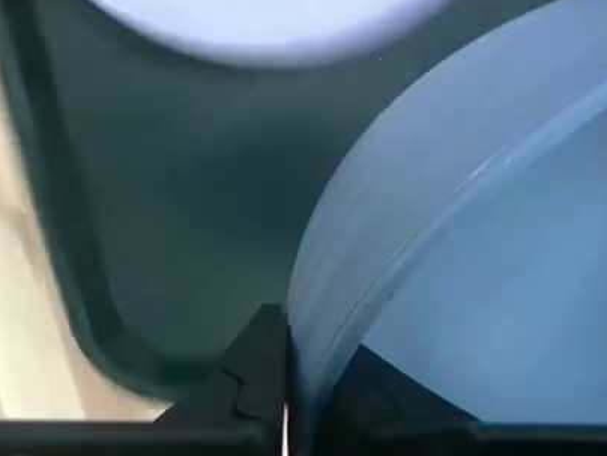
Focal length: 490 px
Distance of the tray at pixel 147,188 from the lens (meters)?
0.250
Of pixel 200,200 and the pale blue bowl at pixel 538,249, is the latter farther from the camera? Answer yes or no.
no
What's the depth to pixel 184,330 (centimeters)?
26.8
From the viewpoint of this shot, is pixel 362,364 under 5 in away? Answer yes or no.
yes
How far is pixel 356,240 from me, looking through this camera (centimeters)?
8.1
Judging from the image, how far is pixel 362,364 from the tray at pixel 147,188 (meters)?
0.202
